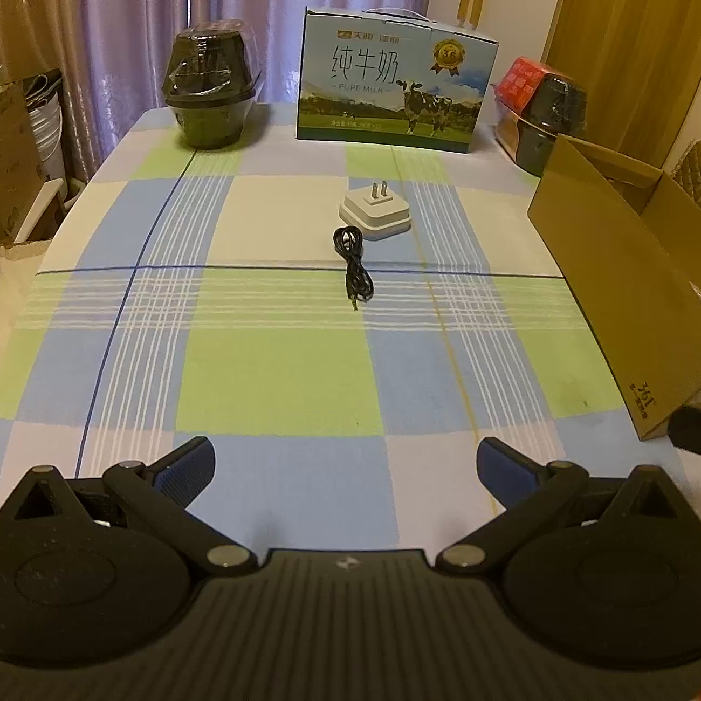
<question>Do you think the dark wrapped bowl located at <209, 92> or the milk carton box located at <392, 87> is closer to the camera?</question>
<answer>The dark wrapped bowl.</answer>
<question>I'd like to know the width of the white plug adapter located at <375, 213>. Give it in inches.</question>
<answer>About 2.8 in.</answer>
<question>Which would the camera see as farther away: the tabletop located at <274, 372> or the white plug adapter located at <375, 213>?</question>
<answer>The white plug adapter.</answer>
